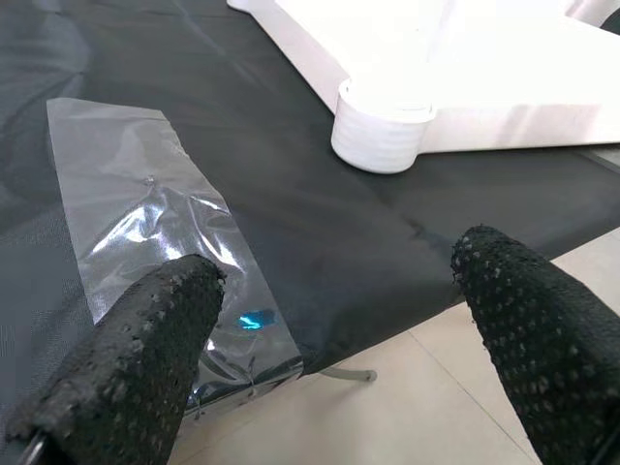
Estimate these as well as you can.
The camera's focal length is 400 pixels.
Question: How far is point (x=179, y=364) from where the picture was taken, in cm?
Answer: ~7.5 cm.

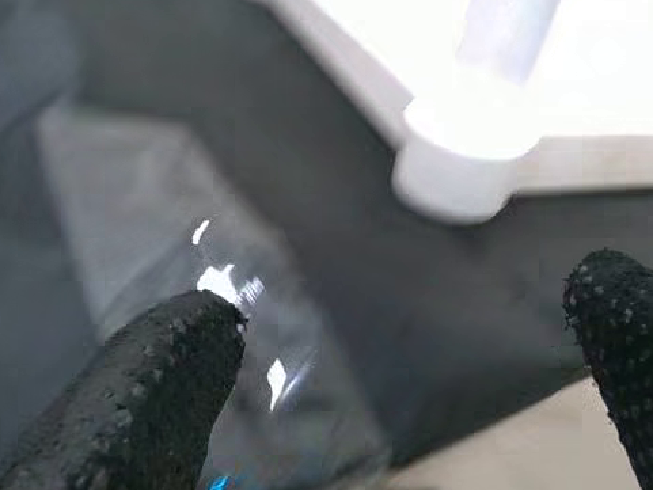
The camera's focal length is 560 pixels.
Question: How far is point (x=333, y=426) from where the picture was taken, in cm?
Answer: ~16.2 cm.

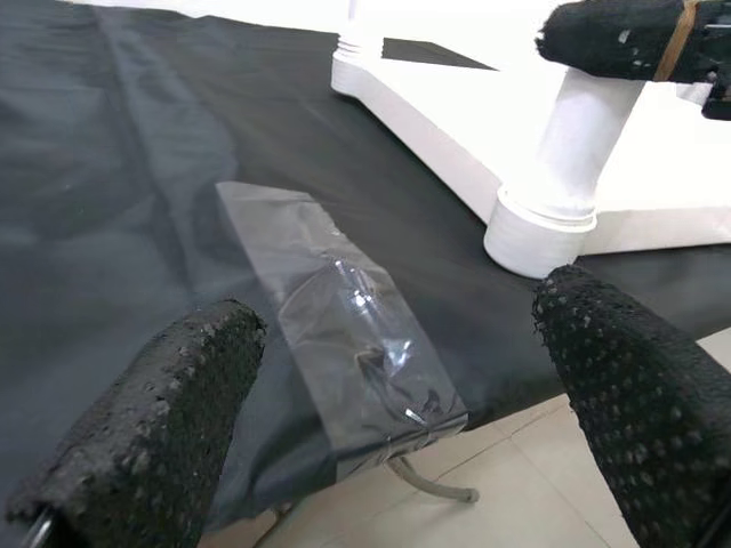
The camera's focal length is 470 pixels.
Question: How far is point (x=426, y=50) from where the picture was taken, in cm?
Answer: ~89.6 cm.

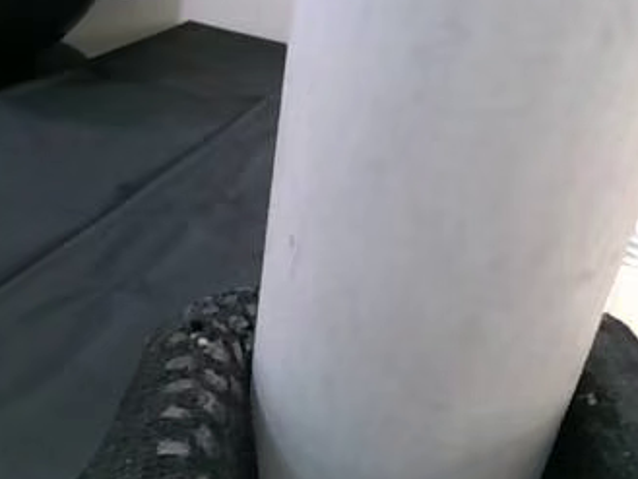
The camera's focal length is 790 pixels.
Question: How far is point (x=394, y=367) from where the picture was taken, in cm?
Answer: ~6.3 cm.

